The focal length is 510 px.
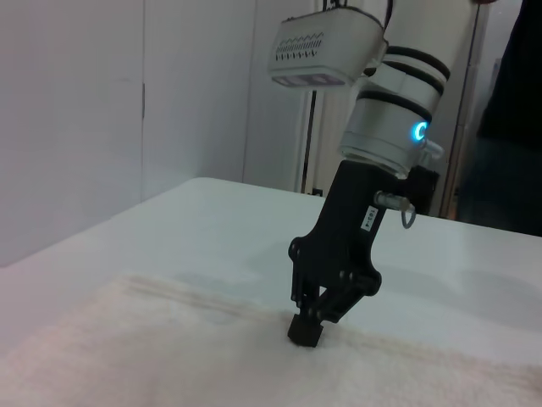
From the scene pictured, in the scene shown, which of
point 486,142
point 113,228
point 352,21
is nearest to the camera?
point 352,21

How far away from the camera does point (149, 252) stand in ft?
1.847

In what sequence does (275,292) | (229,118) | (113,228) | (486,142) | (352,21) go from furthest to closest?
1. (486,142)
2. (229,118)
3. (113,228)
4. (275,292)
5. (352,21)

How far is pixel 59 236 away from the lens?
0.561 m

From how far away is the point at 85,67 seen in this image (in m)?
0.548

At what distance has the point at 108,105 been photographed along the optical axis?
0.598 metres

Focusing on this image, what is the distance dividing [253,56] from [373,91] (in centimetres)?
66.8

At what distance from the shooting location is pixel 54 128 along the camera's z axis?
52.2 centimetres

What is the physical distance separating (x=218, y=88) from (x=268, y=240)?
13.90 inches

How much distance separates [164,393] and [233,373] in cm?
5.1

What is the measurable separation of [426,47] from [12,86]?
349 millimetres

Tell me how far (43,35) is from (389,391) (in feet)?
1.402

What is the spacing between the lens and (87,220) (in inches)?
23.72

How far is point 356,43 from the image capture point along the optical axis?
30.8 cm

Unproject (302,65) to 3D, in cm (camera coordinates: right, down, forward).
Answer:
(2.4, -8.9, 33.0)

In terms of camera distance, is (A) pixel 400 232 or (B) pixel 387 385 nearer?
(B) pixel 387 385

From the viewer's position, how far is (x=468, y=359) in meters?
0.415

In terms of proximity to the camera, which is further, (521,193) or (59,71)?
(521,193)

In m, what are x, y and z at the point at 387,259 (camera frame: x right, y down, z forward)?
(0.144, 0.063, 0.610)

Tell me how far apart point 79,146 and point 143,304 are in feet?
0.694

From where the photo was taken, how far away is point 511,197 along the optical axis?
1.114 metres

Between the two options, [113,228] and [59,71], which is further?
[113,228]

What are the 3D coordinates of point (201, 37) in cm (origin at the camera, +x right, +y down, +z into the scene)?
(-9.6, -25.5, 78.6)
